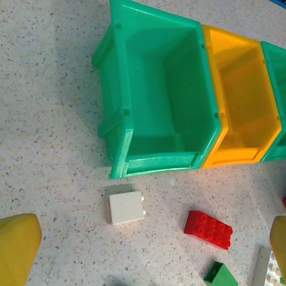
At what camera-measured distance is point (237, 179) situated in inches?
14.52

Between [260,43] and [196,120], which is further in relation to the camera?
[260,43]

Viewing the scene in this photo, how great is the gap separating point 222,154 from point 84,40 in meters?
0.231

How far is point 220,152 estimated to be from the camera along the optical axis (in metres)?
0.299

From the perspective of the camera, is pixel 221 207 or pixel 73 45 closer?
pixel 73 45

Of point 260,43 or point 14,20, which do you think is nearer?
point 14,20

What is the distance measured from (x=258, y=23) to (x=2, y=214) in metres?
0.593

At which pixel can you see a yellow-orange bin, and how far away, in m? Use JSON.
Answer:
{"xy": [241, 101], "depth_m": 0.367}

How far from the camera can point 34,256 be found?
9.2cm

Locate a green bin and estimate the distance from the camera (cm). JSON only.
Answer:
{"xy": [157, 101], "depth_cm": 32.4}

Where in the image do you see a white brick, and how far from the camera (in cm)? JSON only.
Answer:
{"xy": [125, 207], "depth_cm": 25.7}

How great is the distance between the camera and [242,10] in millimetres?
488

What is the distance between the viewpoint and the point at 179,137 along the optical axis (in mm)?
315

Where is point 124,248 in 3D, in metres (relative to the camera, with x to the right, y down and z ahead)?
(-0.021, 0.119, 0.261)

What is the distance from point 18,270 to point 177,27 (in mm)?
282

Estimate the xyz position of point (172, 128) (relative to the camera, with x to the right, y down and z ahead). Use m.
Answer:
(0.041, -0.020, 0.325)

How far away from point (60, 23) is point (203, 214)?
297 millimetres

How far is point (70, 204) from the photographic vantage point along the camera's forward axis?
0.246 metres

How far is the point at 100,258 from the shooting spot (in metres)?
0.247

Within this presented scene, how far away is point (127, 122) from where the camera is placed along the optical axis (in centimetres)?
20.9
